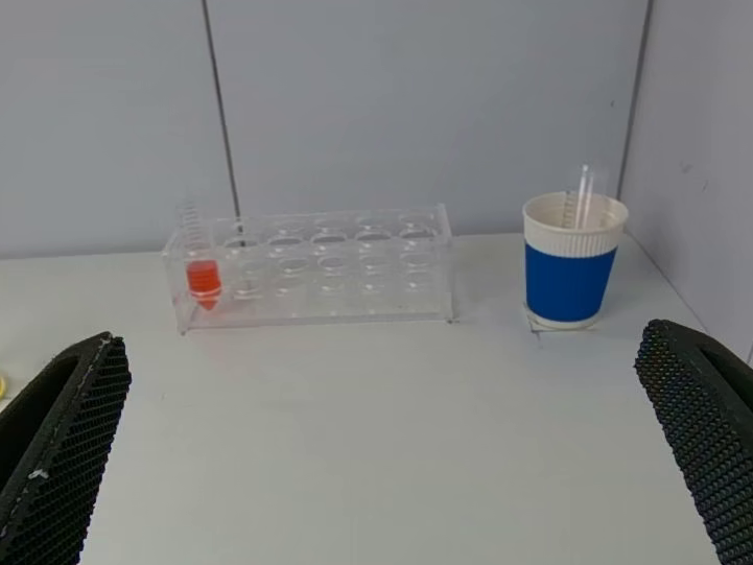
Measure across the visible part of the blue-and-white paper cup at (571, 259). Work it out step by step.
Actual span ≈ 6.3 cm
Edge pixels: (525, 261), (613, 259)
Apparent span = √((613 - 525)² + (261 - 259)²) = 88 px
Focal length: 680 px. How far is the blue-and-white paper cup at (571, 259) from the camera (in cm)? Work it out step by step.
Depth = focal length × actual span / apparent span = 680 × 6.3 / 88 = 48.7 cm
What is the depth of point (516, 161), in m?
0.683
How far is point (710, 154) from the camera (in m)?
0.513
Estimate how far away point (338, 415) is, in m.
0.481
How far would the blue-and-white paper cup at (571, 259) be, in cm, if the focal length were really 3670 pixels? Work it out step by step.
Depth = focal length × actual span / apparent span = 3670 × 6.3 / 88 = 262.7 cm
